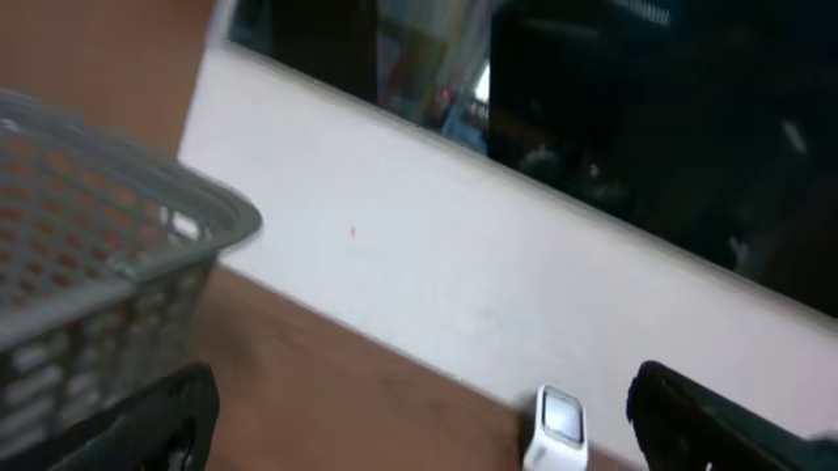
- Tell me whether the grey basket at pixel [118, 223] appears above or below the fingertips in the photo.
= above
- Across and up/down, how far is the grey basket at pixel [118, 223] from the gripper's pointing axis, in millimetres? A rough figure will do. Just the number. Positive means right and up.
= -289, -92
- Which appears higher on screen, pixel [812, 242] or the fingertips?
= pixel [812, 242]
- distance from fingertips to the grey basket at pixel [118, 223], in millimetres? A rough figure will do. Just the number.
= 422
